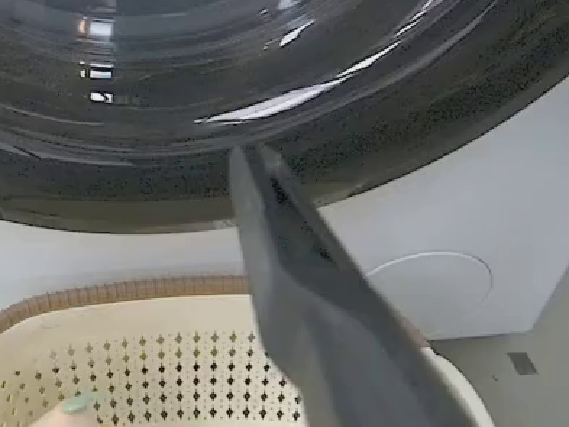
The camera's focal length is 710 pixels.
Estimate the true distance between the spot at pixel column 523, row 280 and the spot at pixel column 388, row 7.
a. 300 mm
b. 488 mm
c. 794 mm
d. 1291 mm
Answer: a.
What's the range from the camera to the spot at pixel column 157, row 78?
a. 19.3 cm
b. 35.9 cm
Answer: b.
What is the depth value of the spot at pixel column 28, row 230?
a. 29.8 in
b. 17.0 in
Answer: b.
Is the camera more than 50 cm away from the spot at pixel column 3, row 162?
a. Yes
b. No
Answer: b.
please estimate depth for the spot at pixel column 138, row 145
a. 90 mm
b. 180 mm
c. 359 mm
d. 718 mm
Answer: c.
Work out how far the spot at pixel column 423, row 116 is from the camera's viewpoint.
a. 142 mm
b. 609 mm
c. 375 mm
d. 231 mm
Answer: c.
